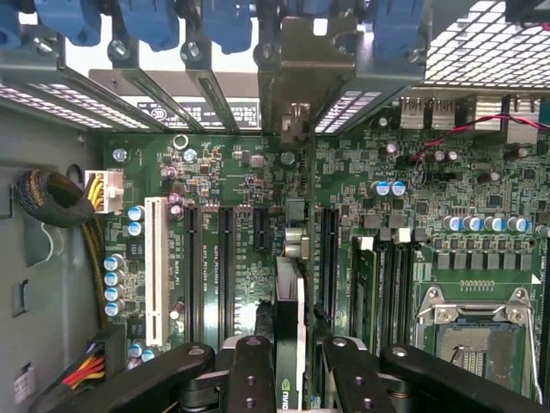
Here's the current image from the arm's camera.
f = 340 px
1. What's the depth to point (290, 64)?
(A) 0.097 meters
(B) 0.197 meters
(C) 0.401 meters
A
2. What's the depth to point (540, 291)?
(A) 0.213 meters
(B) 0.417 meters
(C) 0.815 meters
A
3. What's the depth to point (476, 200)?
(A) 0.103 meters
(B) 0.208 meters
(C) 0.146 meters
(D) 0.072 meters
B
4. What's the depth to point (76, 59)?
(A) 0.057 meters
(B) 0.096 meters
B
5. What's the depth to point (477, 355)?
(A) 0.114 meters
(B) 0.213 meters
B
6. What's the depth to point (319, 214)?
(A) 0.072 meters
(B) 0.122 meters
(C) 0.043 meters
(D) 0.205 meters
D
